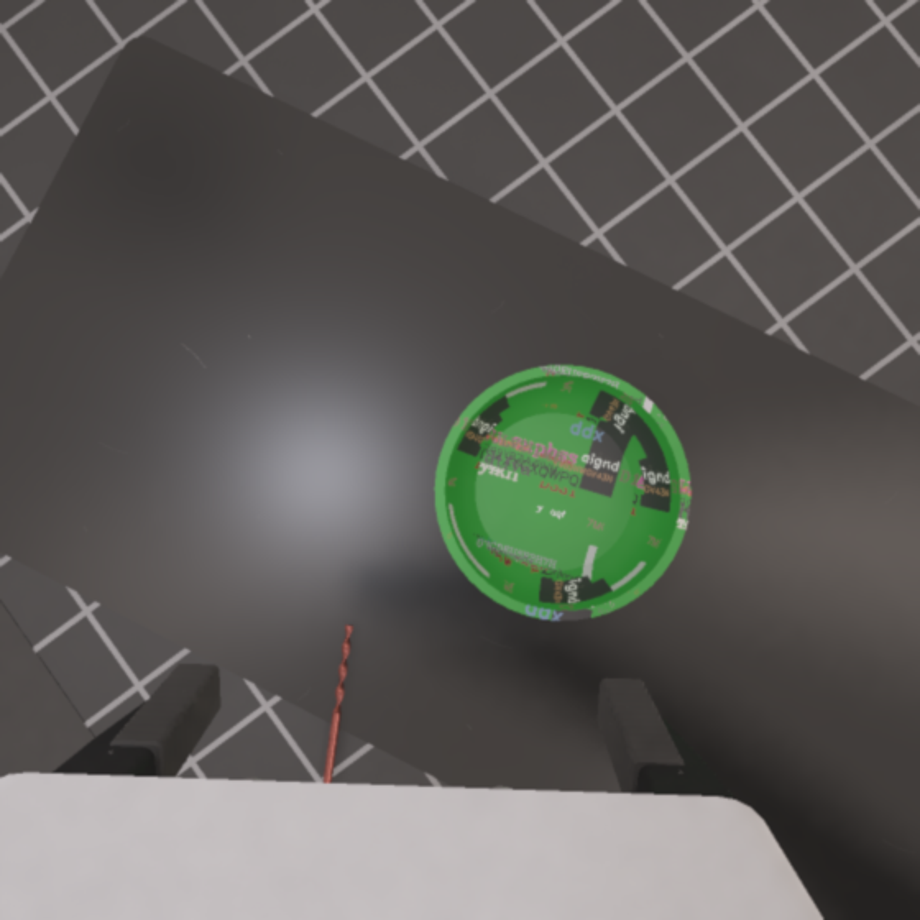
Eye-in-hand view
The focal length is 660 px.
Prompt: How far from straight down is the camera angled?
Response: About 3°.

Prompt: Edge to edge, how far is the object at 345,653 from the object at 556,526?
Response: About 5.2 cm.

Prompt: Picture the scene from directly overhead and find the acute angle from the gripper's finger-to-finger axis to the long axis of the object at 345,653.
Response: About 84°.

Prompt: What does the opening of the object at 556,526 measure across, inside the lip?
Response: About 8.0 cm.

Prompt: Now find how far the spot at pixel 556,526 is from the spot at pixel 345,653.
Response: About 9.2 cm.

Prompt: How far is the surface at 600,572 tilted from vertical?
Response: About 38°.

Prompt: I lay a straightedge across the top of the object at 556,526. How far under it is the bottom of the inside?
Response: About 2.3 cm.

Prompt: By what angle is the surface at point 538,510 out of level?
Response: About 0°.

